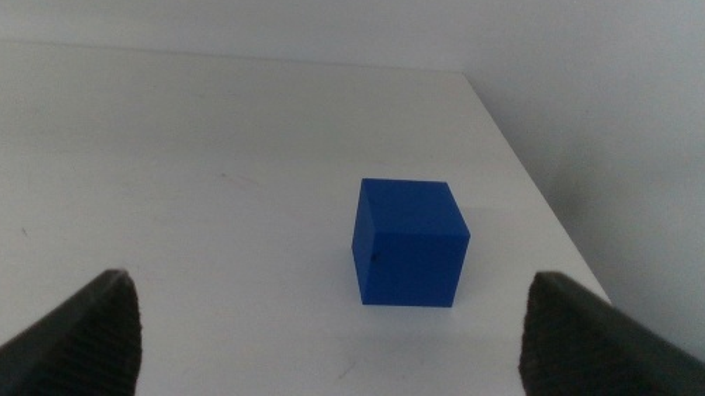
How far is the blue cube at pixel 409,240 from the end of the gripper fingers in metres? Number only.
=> 0.21
